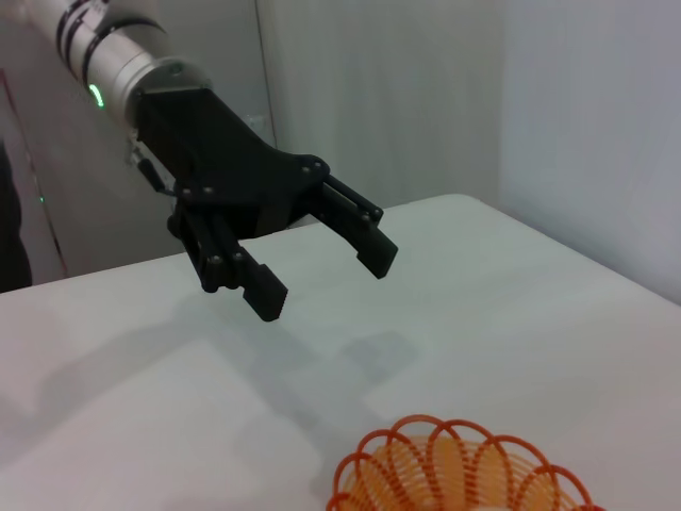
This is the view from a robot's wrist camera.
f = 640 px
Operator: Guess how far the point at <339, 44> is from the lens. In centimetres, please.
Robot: Somewhere near 125.7 centimetres.
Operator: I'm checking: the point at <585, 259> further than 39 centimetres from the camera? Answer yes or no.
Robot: Yes
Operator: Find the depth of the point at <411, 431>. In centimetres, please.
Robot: That's 46.1 centimetres.
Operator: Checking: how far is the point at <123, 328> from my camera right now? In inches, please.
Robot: Estimated at 24.0 inches.
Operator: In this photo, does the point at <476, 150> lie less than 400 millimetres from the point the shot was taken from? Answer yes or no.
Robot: No
